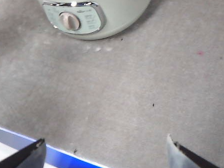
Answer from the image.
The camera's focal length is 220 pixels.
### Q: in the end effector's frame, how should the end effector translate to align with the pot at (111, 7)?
0.3 cm to the right / 8.2 cm up

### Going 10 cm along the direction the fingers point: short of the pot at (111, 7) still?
yep

